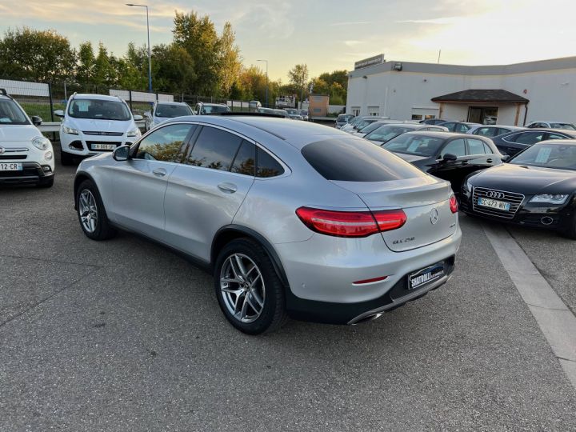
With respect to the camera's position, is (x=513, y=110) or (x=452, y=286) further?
(x=513, y=110)

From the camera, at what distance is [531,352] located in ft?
10.7

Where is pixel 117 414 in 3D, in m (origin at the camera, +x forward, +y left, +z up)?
(2.40, 0.97, -1.13)

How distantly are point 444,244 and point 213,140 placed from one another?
6.99 ft

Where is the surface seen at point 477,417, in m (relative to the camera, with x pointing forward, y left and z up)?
(2.50, -1.12, -1.20)

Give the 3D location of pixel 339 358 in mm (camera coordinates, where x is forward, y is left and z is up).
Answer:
(3068, -377, -1043)

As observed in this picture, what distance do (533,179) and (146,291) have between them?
6026 mm

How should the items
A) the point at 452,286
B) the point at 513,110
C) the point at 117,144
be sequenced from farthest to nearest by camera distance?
the point at 513,110 > the point at 117,144 > the point at 452,286

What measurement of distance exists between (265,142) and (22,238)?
152 inches

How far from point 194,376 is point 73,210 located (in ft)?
16.4

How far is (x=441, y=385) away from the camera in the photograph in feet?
9.18

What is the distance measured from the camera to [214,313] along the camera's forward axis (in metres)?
3.64

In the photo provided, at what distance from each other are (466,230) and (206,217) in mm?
4987

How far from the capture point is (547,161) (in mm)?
7703

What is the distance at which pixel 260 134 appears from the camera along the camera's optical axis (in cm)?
343

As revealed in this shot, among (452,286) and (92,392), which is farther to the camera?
(452,286)

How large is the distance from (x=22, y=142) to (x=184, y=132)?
4.77 meters

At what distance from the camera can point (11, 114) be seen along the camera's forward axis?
812cm

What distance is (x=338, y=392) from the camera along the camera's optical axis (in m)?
2.69

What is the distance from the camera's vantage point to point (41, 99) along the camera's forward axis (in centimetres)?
1698

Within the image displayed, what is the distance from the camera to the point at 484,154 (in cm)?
946

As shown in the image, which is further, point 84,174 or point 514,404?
point 84,174

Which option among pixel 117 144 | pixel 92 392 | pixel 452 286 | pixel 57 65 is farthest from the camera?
pixel 57 65
